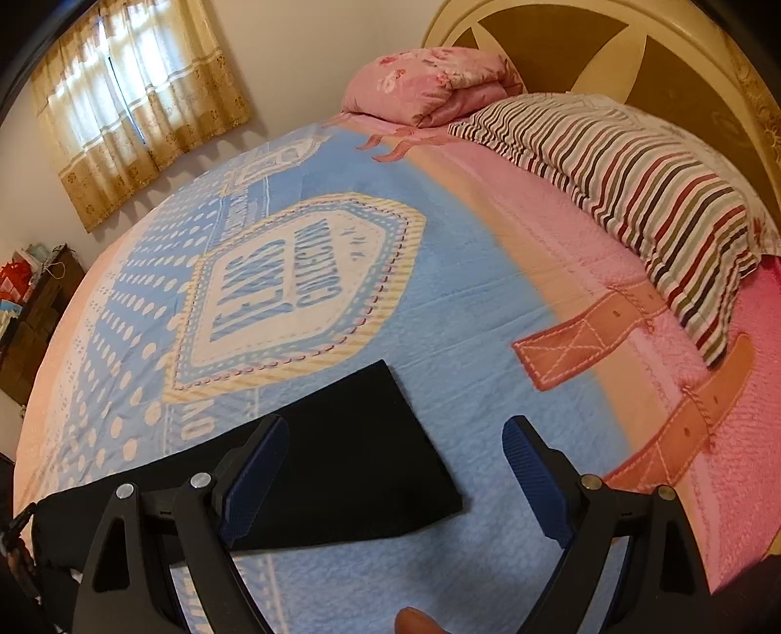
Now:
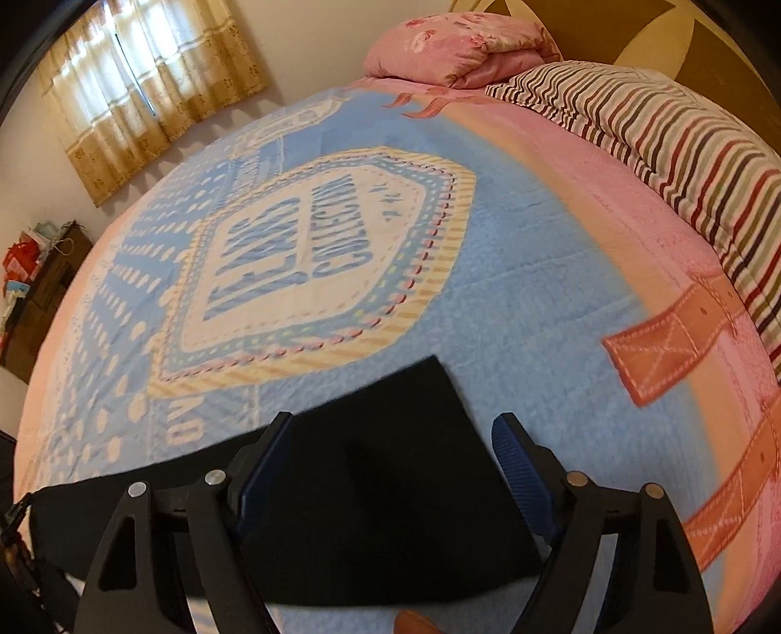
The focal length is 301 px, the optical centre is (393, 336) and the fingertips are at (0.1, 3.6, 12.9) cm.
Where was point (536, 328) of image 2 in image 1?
[460, 338]
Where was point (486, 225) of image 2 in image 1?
[429, 261]
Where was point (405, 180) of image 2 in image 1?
[370, 224]
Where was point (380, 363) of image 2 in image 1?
[345, 367]
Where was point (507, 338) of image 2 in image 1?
[438, 346]
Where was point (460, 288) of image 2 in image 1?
[406, 312]
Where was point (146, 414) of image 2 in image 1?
[162, 418]
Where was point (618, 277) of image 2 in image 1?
[535, 295]
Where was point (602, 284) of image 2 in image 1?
[519, 301]
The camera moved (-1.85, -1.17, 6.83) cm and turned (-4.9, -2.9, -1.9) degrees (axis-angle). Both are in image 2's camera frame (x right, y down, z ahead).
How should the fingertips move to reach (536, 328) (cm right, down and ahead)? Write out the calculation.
Match in image 1: (460, 338)
Lens distortion: too large to triangulate
Depth ~ 15.8 cm
Right of the camera ~ 8.1 cm
Down from the camera ~ -0.4 cm
From the fingertips = (right, down, depth) - fingertips = (8.1, -0.4, 15.8) - (0.1, 3.6, 12.9) = (8.0, -4.0, 2.9) cm
Is that point where the fingertips would close? no
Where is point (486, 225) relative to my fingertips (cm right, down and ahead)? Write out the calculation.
Match in image 1: (429, 261)
Lens distortion: too large to triangulate
Depth ~ 21.2 cm
Right of the camera ~ 7.2 cm
Down from the camera ~ -8.5 cm
From the fingertips = (right, down, depth) - fingertips = (7.2, -8.5, 21.2) - (0.1, 3.6, 12.9) = (7.1, -12.1, 8.3) cm
Is that point where the fingertips would close? no
